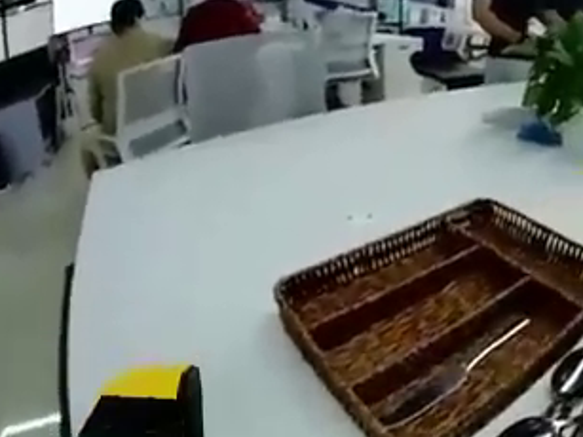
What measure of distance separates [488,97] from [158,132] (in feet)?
5.451

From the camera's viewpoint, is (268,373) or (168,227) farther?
(168,227)

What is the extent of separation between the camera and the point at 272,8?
513.0 centimetres

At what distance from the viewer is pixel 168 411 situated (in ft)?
0.297

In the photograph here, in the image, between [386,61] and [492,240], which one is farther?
[386,61]

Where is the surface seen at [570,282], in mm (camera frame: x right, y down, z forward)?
(351, 93, 421)

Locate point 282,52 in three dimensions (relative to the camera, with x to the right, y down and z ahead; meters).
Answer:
(-0.055, -0.535, 1.245)

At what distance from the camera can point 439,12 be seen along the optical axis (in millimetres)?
5148

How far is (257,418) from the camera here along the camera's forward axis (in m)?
0.363

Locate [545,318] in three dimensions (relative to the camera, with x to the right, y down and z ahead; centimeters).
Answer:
(27.9, 12.3, 38.0)

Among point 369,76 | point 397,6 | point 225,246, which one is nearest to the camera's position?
point 225,246

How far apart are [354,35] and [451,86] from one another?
4.376 ft

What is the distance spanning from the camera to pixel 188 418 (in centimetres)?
9.4

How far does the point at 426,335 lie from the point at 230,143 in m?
0.777

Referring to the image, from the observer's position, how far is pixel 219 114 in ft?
4.121

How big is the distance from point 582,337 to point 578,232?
9.59 inches

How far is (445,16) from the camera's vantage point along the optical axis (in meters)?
5.169

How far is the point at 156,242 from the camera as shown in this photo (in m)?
0.669

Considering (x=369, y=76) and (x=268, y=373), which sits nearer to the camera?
(x=268, y=373)

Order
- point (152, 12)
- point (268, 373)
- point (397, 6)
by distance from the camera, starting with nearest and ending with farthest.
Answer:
point (268, 373), point (397, 6), point (152, 12)

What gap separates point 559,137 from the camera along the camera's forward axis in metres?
0.812

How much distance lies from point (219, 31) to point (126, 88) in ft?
1.960

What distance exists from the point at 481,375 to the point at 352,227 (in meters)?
0.335
